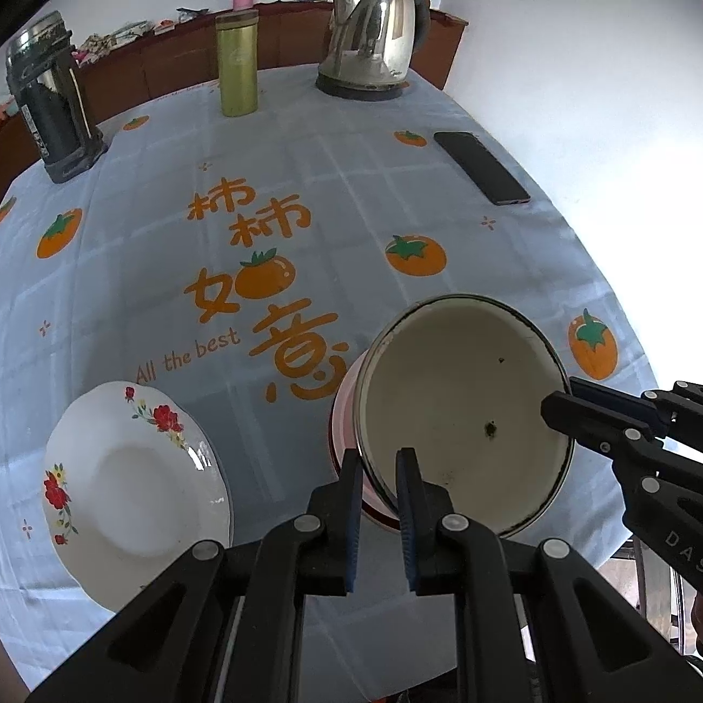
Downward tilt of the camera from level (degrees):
68
